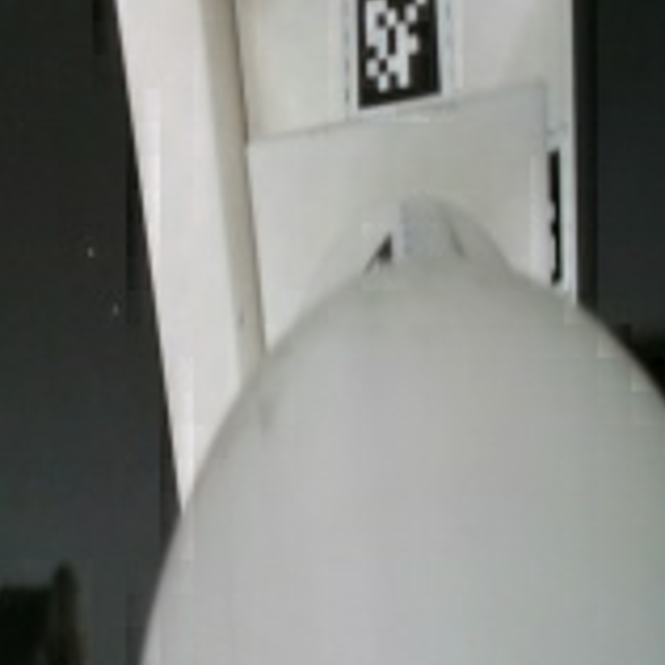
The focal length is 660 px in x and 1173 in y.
Give me the depth of point (35, 401).
(a) 0.10 meters
(b) 0.22 meters
(c) 0.05 meters
b
From the camera, how far is point (267, 10)?
(a) 0.18 meters
(b) 0.37 meters
(c) 0.08 meters
(d) 0.04 meters
a
Looking at this photo, what's the depth of point (140, 599)?
(a) 0.44 meters
(b) 0.23 meters
b
